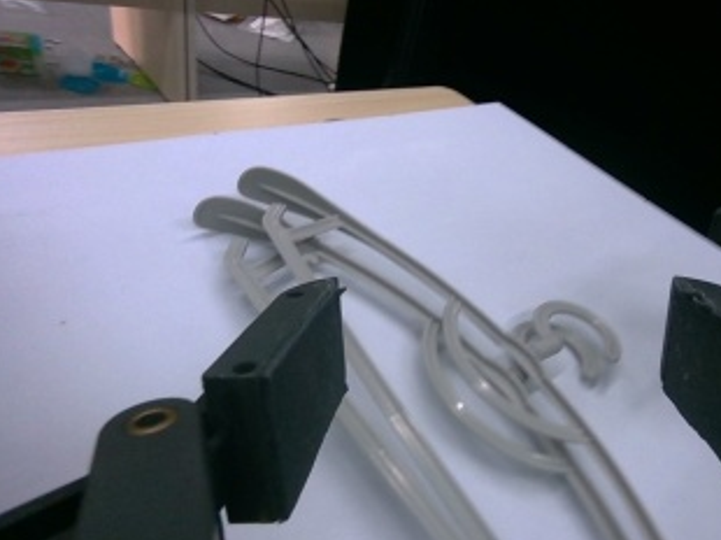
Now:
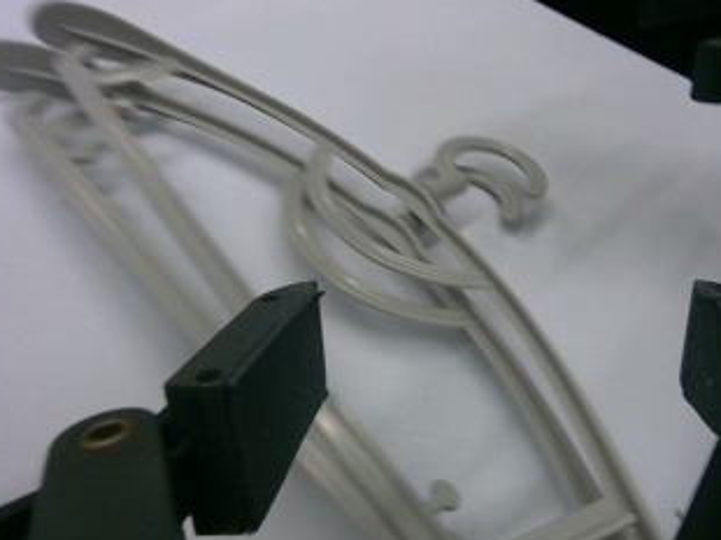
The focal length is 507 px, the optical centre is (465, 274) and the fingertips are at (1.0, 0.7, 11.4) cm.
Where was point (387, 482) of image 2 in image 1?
out of view
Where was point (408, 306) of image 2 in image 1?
[517, 448]
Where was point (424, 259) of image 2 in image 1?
[531, 410]
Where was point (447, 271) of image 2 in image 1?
[554, 425]
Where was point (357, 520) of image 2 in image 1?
out of view
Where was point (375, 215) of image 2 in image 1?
[492, 367]
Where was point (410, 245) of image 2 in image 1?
[520, 396]
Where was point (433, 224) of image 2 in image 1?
[536, 376]
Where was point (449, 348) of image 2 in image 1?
[550, 489]
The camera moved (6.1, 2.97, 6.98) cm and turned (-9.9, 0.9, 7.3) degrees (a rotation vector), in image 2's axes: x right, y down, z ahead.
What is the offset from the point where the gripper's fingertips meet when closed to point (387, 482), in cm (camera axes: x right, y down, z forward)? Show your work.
Match in image 1: out of view, so can't triangulate
Depth by eye ≈ 16.6 cm
Right of the camera = (x − centre x) × depth ÷ focal length = (387 − 465) × 16.6 ÷ 507 = -2.6 cm
Down from the camera = (y − centre y) × depth ÷ focal length = (482 − 274) × 16.6 ÷ 507 = 6.8 cm
From the fingertips = (right, down, depth) − fingertips = (-2.6, 6.8, 16.6) − (1.0, 0.7, 11.4) = (-3.6, 6.1, 5.2) cm
Would the fingertips close on that exact spot? no
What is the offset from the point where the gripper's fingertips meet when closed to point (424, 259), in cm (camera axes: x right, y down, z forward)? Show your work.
Match in image 1: (531, 410)
Lens distortion: small
With the camera's turn undone = (531, 410) rotated by (9.9, -0.9, -7.3) degrees = (532, 311)
Disparity in x = 532 − 424 = 108 px
Pixels from centre = 532 − 465 = 67 px
Depth = (focal length × move right − pixels from centre × move ahead) ÷ disparity = (507 × 6.1 − 67 × 6.98) ÷ 108 = (3092.7 − 467.66) ÷ 108 = 2625.04 ÷ 108 = 24.3 cm
Right of the camera = (x − centre x) × depth ÷ focal length = (424 − 465) × 24.3 ÷ 507 = -2.0 cm
Down from the camera = (y − centre y) × depth ÷ focal length = (259 − 274) × 24.3 ÷ 507 = -0.7 cm
From the fingertips = (right, down, depth) − fingertips = (-2.0, -0.7, 24.3) − (1.0, 0.7, 11.4) = (-3.0, -1.4, 12.9) cm
Would the fingertips close on that exact spot? no
